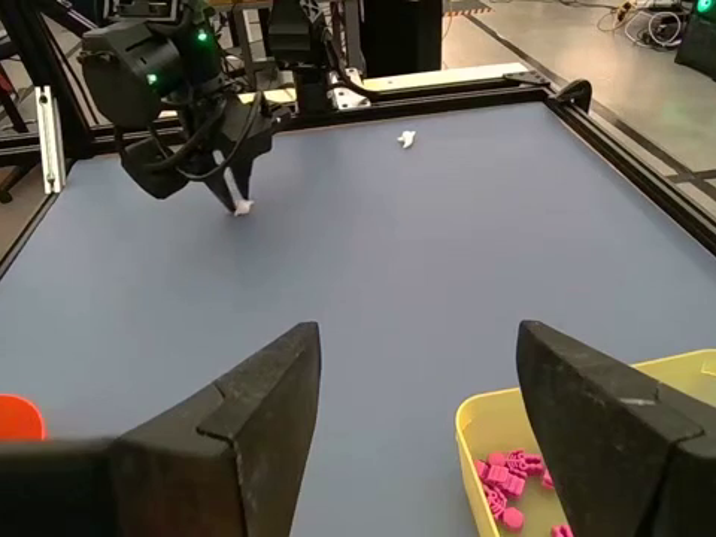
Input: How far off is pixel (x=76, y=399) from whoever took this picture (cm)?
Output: Approximately 39.5 centimetres.
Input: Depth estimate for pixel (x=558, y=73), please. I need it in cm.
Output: Approximately 302.4 centimetres.
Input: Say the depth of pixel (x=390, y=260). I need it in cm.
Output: Approximately 49.2 centimetres.
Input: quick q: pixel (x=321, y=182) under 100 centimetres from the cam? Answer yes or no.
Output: Yes.
